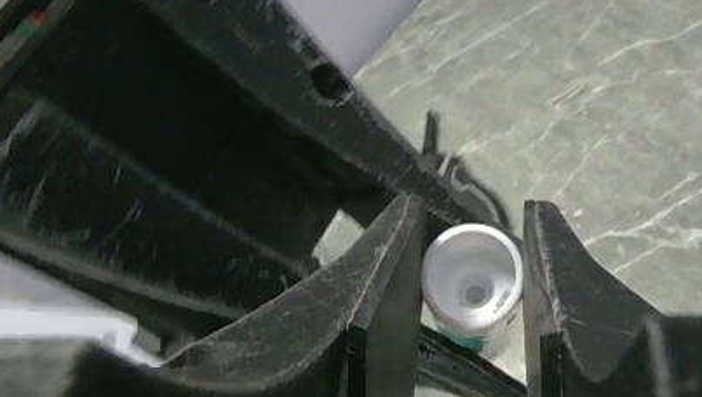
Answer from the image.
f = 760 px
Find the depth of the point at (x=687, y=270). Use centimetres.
48.7 centimetres

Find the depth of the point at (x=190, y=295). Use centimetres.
15.5 centimetres

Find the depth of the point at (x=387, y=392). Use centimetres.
10.4 centimetres

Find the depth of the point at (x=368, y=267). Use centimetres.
10.7 centimetres

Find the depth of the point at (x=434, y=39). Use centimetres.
73.4 centimetres

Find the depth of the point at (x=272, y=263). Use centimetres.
16.1 centimetres

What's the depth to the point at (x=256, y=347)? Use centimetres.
8.1 centimetres

